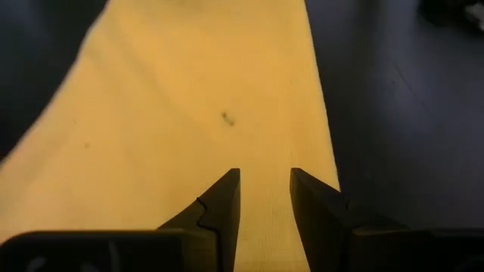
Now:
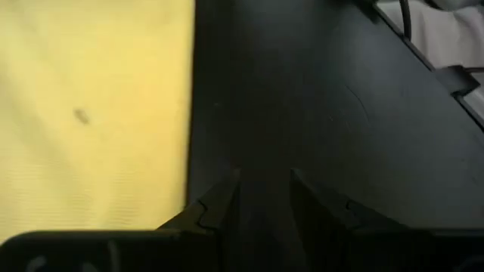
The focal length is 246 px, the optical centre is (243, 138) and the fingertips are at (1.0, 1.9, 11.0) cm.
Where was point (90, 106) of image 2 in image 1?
[233, 109]
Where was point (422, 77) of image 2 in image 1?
out of view
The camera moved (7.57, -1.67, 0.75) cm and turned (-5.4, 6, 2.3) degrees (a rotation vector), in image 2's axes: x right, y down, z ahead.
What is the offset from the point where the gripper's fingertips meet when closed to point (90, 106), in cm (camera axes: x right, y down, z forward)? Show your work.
Same point in image 1: (233, 109)
Lens distortion: small
Corrected for the turn = (233, 109) rotated by (5.4, -6, -2.3) degrees = (205, 86)
Disparity in x = 205 - 90 = 115 px
Pixels from centre = 205 - 243 = -38 px
Depth = (focal length · move right - pixels from centre · move ahead) / disparity = (246 · 7.57 - (-38) · 0.75) / 115 = (1862.22 - (-28.5)) / 115 = 1890.72 / 115 = 16.4 cm
Right of the camera ≈ -10.4 cm
Down from the camera ≈ -2.2 cm
From the fingertips = (right, down, depth) - fingertips = (-10.4, -2.2, 16.4) - (1.0, 1.9, 11.0) = (-11.4, -4.1, 5.4) cm
Between the fingers? no
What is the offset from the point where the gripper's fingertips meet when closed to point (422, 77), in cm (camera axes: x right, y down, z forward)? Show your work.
Same point in image 1: out of view, so can't triangulate
Depth ≈ 21.9 cm
Right of the camera ≈ 16.1 cm
Down from the camera ≈ -5.6 cm
From the fingertips = (right, down, depth) - fingertips = (16.1, -5.6, 21.9) - (1.0, 1.9, 11.0) = (15.1, -7.5, 10.9) cm
Between the fingers? no
